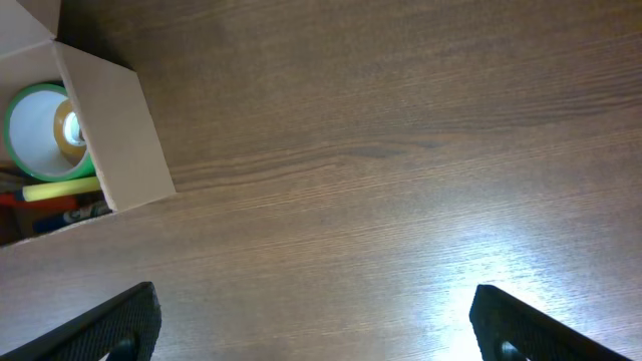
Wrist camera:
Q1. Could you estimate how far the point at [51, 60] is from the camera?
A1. 27.0 centimeters

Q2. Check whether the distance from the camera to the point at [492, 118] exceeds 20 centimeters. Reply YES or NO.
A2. YES

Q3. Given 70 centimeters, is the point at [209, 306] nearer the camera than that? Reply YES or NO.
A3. YES

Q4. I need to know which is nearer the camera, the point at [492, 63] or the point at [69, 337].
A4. The point at [69, 337]

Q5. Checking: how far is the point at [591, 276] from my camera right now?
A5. 33.7 centimeters

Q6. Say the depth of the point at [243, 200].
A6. 34.9 centimeters

